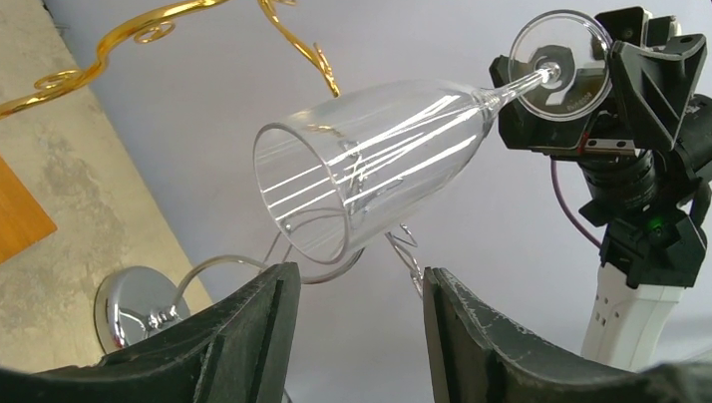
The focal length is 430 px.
Between the spot at pixel (4, 256) and the spot at pixel (516, 220), the one more in the foreground is the spot at pixel (4, 256).
Looking through the camera, the spot at pixel (435, 70) is about 68 cm away.
In this photo, of the spot at pixel (398, 317) and the spot at pixel (688, 201), the more distant one is the spot at pixel (398, 317).
The spot at pixel (329, 12) appears at a camera distance of 68 cm.
